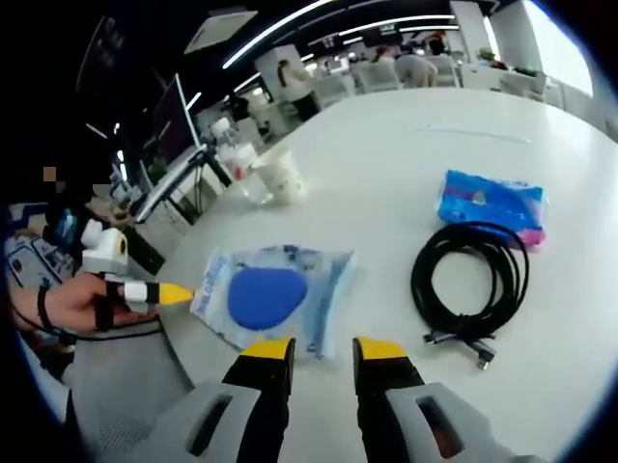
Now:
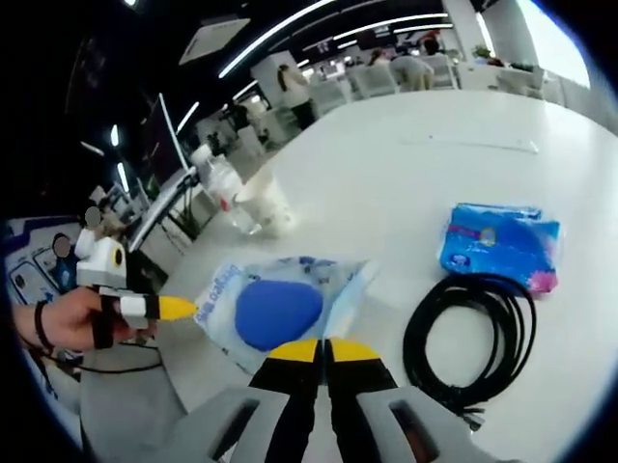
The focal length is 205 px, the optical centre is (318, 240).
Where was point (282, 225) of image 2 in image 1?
[294, 192]
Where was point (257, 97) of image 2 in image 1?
[259, 90]
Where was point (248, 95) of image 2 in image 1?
[250, 88]
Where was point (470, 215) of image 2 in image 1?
[462, 178]
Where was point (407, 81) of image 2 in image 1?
[411, 79]
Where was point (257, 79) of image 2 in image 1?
[260, 72]
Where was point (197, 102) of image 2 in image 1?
[199, 93]
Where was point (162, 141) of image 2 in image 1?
[174, 119]
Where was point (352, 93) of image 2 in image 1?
[355, 88]
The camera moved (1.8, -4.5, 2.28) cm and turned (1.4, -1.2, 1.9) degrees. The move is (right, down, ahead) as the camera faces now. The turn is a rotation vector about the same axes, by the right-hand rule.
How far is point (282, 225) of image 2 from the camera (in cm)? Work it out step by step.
Match in image 1: (294, 192)
Lens distortion: small
Without the rotation = (294, 192) rotated by (-1.4, 1.2, -1.9) degrees = (297, 198)
Disparity in y = 198 - 225 = -27 px
Pixels from centre = 198 - 240 = -42 px
Depth = (focal length × move down - pixels from centre × move ahead) / disparity = (205 × (-4.5) - (-42) × 2.28) / (-27) = (-922.5 - (-95.76)) / (-27) = -826.74 / (-27) = 30.6 cm
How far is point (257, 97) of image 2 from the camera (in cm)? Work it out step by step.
Match in image 1: (259, 90)
Lens distortion: too large to triangulate
Depth by eye ≈ 344.4 cm
